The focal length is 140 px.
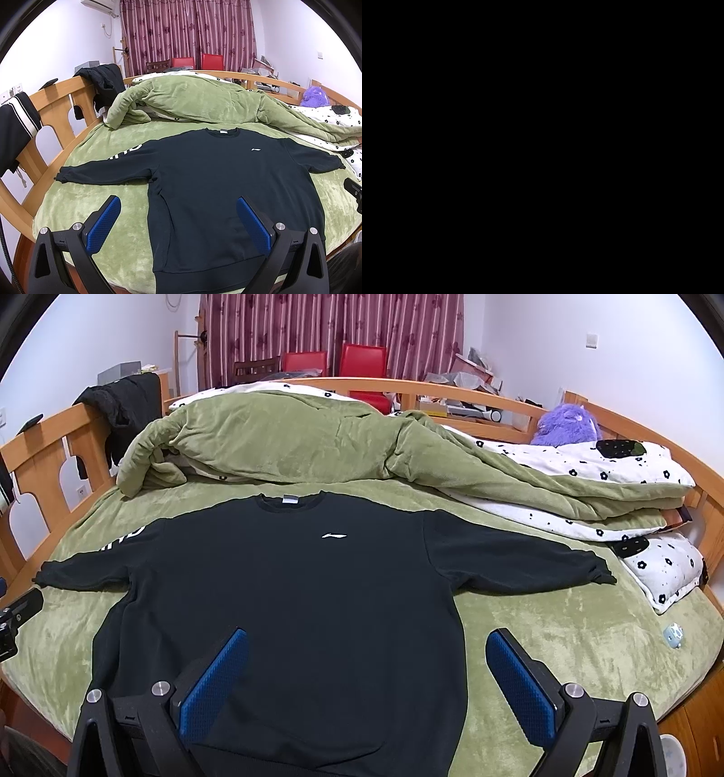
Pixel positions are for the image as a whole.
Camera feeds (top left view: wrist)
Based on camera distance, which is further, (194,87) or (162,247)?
(194,87)

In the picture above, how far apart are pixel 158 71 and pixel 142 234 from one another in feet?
7.785

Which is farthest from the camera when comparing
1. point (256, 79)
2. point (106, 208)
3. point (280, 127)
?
point (256, 79)

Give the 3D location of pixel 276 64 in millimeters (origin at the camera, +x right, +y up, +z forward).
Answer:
(1619, 1548, 1470)

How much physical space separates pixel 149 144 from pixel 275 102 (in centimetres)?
84.4

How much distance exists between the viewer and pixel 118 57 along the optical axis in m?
1.918

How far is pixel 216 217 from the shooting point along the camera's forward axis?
0.306 meters

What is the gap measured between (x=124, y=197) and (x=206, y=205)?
9.22 inches

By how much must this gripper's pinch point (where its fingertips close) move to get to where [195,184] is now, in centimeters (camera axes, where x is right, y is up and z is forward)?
(4.9, -4.5, 26.3)

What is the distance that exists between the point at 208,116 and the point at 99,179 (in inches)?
24.01

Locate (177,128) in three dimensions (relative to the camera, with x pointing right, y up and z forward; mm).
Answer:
(-7, 148, 699)

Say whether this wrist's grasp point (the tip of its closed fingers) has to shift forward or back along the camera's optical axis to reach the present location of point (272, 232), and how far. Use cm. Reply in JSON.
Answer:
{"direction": "back", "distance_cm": 7.1}

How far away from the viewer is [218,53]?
1810 mm

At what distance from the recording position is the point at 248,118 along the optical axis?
0.700 m

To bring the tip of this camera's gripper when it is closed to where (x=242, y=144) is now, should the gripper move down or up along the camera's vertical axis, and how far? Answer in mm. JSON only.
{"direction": "up", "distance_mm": 88}

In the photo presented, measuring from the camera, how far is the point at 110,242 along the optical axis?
0.262 metres

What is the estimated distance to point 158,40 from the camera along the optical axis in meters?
1.705

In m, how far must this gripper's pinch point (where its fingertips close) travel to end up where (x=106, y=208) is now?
0.068

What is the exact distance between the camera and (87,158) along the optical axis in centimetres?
54.8

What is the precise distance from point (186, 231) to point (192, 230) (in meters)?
0.013

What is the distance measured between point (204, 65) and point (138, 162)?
2043 mm

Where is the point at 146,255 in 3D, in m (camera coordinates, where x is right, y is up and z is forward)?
(-0.072, -0.217, 0.246)

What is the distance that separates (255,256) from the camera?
20.8cm

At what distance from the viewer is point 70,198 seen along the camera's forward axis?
0.359 meters

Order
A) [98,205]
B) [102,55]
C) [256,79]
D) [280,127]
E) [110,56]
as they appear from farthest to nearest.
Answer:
1. [110,56]
2. [102,55]
3. [256,79]
4. [280,127]
5. [98,205]

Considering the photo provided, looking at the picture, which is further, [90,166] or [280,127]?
[280,127]

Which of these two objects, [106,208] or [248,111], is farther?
[248,111]
